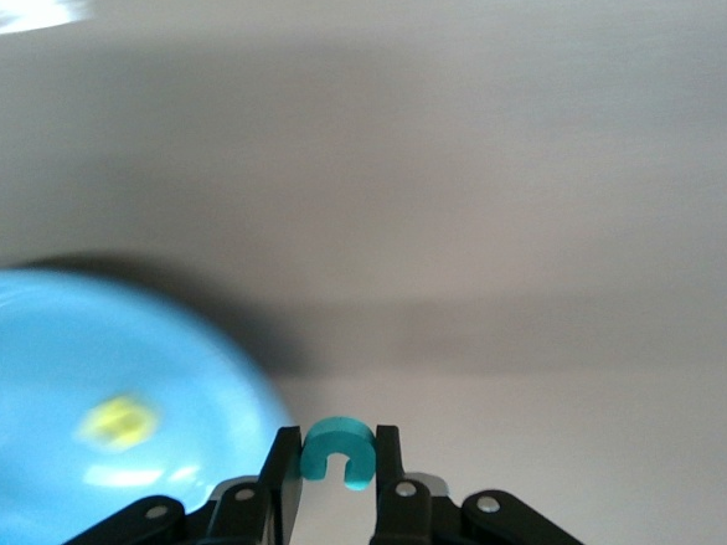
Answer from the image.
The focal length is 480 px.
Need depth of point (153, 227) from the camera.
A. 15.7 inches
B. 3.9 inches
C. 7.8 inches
C

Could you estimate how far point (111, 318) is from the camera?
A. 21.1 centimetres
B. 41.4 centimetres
A

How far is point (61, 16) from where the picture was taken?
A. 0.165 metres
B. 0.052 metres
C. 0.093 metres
A

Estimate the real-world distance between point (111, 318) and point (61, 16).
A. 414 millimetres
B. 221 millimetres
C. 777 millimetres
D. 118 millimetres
D

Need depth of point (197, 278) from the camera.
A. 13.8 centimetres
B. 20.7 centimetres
B

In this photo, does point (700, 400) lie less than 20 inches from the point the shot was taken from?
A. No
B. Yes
B

